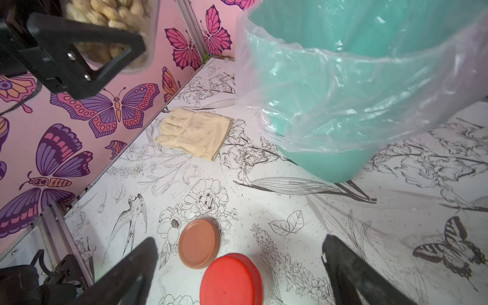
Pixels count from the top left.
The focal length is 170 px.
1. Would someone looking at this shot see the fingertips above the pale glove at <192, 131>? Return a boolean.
false
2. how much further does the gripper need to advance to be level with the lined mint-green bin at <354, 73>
about 8.1 centimeters
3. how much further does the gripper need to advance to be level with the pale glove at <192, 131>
about 41.0 centimeters
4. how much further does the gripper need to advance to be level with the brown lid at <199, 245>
about 15.7 centimeters
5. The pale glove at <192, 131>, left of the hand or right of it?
left
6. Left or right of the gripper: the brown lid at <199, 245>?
left
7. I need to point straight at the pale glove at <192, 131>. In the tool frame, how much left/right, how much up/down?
14.3 centimeters to the left and 9.3 centimeters down
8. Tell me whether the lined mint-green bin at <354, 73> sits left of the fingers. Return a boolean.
false
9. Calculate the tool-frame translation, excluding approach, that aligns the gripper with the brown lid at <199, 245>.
8.0 centimeters to the left and 21.4 centimeters down
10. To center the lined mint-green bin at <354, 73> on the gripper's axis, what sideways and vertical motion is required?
8.8 centimeters to the right and 7.8 centimeters up
